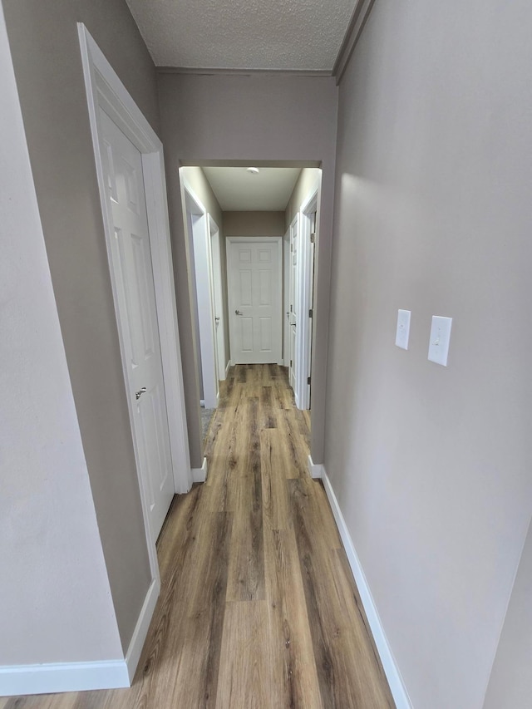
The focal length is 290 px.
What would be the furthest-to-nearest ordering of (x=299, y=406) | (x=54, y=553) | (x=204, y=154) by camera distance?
(x=299, y=406), (x=204, y=154), (x=54, y=553)

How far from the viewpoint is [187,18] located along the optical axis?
1.17 metres

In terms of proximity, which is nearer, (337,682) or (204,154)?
(337,682)

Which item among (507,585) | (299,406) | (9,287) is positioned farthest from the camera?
(299,406)

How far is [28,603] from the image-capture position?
0.90 metres

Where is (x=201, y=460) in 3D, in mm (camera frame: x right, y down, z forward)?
(-454, 750, 2016)

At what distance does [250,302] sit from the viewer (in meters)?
4.66

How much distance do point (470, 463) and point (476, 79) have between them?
2.66 feet

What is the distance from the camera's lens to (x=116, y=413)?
0.98 m

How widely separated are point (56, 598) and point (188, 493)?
106cm

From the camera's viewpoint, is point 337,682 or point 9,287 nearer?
point 9,287

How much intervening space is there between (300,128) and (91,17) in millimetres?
1007

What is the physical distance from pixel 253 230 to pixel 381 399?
12.8ft

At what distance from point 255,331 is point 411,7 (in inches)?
160

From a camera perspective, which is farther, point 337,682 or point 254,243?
point 254,243

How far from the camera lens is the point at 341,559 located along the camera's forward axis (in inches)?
57.2

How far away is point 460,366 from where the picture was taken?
0.66m

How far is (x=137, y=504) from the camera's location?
112 centimetres

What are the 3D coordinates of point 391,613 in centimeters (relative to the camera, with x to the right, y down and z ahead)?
(44, 91, 100)

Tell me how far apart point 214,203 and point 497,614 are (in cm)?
395

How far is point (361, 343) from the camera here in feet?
4.19

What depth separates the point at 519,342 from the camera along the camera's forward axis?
51 cm

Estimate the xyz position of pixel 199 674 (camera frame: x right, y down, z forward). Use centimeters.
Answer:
(-24, 115, 103)
